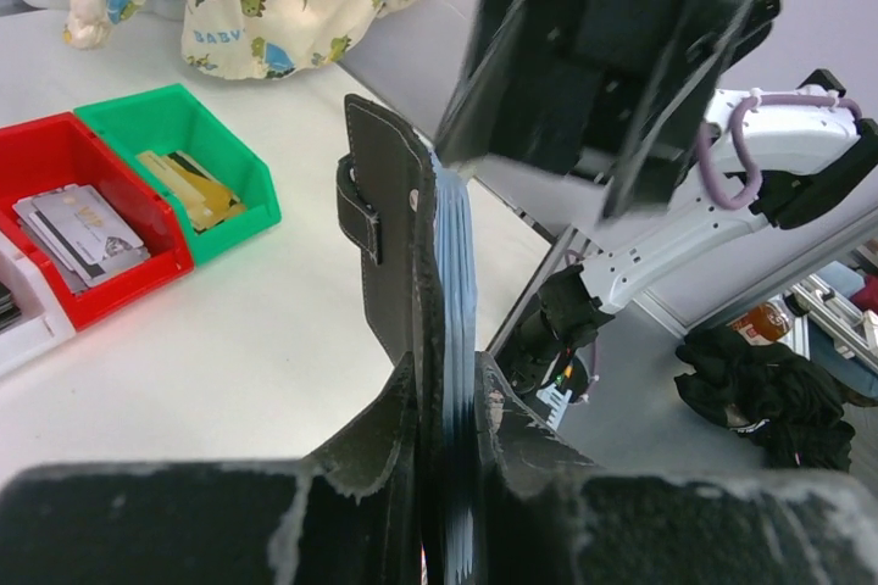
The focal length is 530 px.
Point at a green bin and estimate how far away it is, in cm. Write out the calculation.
Pixel: (157, 121)
Opposite edges: (135, 95), (249, 236)
Span in the image = √((249 - 135)² + (236 - 95)²) = 181 px
True span ≈ 18.1 cm
Distance from the camera = focal length × true span / span in the image = 530 × 18.1 / 181 = 53.0 cm
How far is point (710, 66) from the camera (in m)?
0.19
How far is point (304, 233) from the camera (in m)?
0.65
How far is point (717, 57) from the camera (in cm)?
19.2
